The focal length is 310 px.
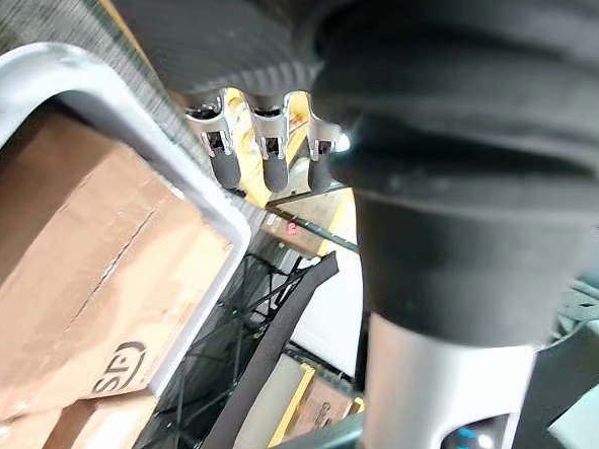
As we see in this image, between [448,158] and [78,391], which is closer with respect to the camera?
[448,158]

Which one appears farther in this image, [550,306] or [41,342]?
[41,342]

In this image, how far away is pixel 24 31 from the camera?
1.939ft

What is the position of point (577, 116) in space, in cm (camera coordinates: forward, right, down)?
(4.7, 4.2, -1.7)

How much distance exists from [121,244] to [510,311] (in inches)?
12.87

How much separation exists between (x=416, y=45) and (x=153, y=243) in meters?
0.353

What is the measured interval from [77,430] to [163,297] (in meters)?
0.174

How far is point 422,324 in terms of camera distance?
66 millimetres

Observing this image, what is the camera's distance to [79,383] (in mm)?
332

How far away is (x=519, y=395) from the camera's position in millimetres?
69

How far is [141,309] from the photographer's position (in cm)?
38.0

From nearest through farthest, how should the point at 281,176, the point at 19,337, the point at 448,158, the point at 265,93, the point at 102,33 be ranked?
the point at 448,158
the point at 265,93
the point at 281,176
the point at 19,337
the point at 102,33

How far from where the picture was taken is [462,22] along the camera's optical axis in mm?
42

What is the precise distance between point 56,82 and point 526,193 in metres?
0.285

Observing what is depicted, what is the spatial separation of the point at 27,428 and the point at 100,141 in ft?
0.928

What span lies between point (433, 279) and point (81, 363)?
0.390 metres

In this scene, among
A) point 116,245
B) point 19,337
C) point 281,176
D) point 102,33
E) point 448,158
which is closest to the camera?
point 448,158

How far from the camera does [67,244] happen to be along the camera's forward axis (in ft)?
0.835

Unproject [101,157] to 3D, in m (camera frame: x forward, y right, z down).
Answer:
(0.253, -0.158, -0.053)

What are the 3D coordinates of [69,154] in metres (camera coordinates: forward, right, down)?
(0.249, -0.181, -0.054)

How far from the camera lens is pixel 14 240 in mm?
228

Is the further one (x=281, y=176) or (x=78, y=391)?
(x=78, y=391)

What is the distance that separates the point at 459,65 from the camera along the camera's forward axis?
0.045m
